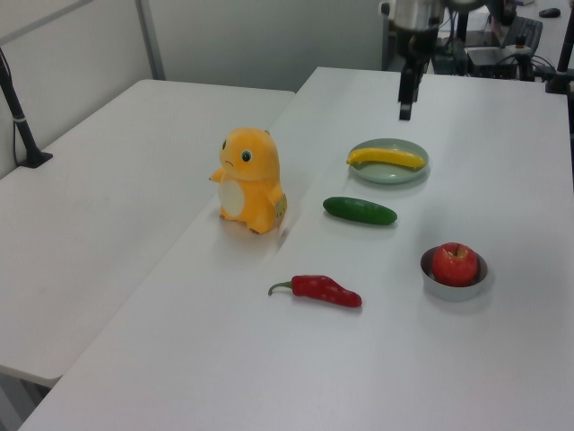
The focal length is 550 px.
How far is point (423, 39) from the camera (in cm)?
97.8
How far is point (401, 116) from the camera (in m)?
1.05
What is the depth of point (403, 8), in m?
0.96
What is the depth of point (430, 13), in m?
0.95
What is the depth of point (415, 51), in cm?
99.1
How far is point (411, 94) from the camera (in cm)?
100.1
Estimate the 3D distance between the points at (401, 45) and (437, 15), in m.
0.08
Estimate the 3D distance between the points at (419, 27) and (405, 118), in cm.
16.8
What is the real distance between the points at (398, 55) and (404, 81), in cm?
5.7
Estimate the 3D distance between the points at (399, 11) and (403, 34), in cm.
4.1
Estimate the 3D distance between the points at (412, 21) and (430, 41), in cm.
5.5
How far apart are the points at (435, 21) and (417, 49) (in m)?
0.06
